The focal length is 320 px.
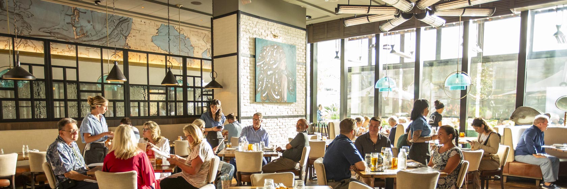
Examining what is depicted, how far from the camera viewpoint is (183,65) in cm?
902

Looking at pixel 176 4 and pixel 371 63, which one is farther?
pixel 371 63

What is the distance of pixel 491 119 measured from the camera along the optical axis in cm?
779

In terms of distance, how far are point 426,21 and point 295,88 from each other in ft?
14.7

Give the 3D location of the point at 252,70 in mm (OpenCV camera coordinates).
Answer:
(-736, -582, 7832)

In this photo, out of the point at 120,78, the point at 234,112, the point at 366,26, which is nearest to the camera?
the point at 120,78

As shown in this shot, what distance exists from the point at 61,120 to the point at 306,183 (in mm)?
3797

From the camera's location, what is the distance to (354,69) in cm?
1004

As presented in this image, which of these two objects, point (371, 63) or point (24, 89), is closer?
point (24, 89)

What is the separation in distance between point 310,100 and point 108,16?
628 centimetres

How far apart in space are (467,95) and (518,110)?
109 cm

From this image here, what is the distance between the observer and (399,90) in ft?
30.4

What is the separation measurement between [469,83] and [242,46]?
184 inches

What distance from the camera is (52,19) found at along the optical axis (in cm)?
771

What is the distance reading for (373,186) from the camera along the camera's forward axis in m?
4.04

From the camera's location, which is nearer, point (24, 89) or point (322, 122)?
point (24, 89)

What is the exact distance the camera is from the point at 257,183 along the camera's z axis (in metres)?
2.92

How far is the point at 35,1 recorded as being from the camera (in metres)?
7.44

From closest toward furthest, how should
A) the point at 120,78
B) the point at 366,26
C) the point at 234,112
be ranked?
the point at 120,78 → the point at 234,112 → the point at 366,26

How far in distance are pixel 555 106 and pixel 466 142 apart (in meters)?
2.61

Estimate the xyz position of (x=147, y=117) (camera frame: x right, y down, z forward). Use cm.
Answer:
(-346, 59, 829)

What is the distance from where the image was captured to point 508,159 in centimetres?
621

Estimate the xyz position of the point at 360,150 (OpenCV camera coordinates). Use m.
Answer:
(1.08, 0.78, 4.55)
